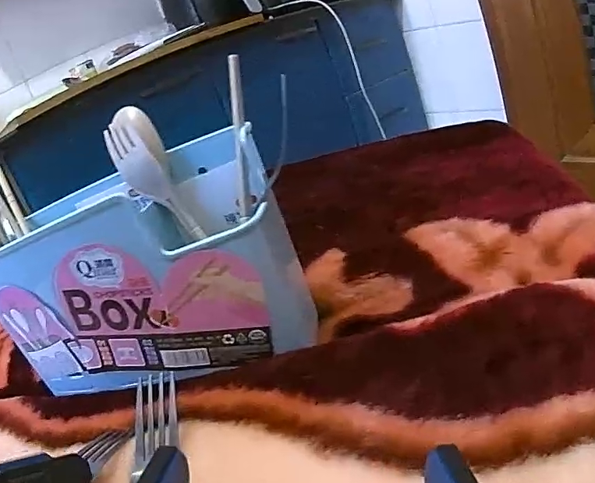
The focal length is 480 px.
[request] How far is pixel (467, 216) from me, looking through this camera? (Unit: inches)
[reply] Roughly 11.6 inches from the viewpoint.
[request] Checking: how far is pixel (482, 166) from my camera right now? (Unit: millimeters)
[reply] Pixel (482, 166) sits about 363 millimeters away.
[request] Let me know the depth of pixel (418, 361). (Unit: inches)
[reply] It's about 7.6 inches away.
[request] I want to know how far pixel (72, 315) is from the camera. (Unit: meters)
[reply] Around 0.239 meters.
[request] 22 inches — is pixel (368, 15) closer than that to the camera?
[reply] no
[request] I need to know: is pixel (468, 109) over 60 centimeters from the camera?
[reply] yes
